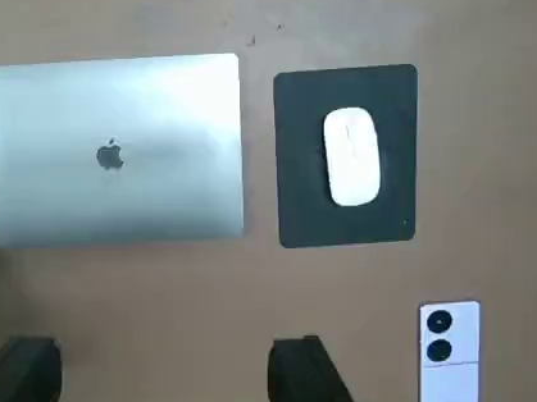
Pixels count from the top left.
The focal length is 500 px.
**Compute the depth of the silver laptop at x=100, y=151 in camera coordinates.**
Approximately 22.6 in.

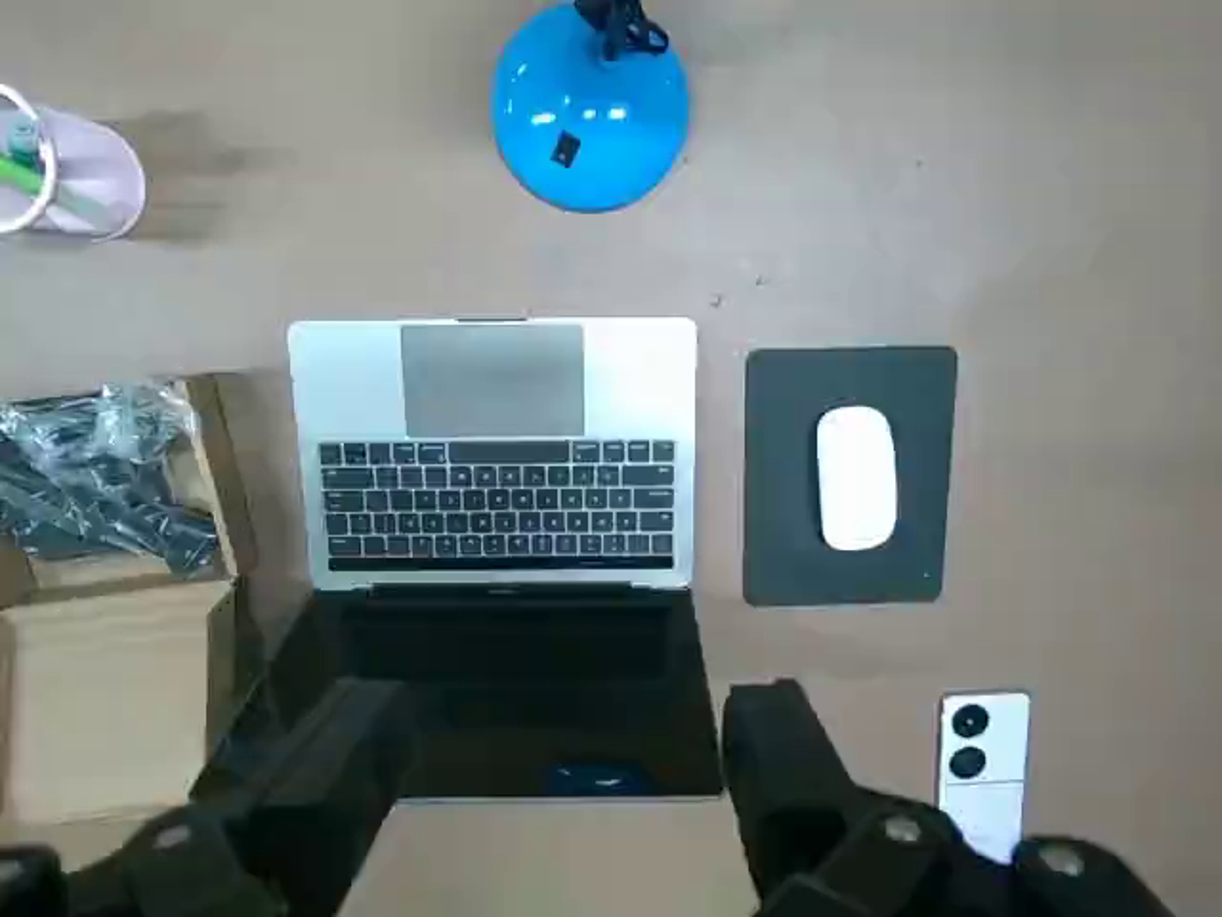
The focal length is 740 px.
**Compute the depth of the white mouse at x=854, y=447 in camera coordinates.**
Approximately 21.9 in.

